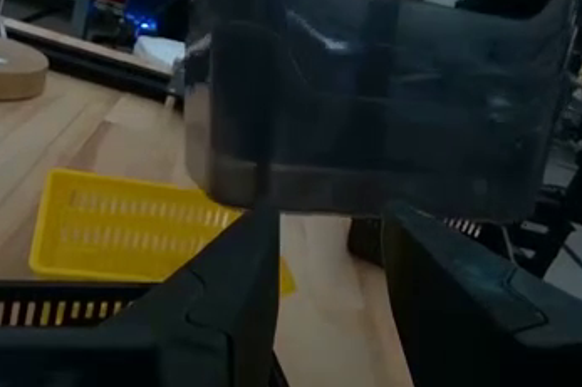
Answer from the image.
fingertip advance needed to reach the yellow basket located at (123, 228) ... 0.253 m
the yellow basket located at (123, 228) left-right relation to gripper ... left
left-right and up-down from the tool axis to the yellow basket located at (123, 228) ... 0.133 m to the left; 0.145 m down
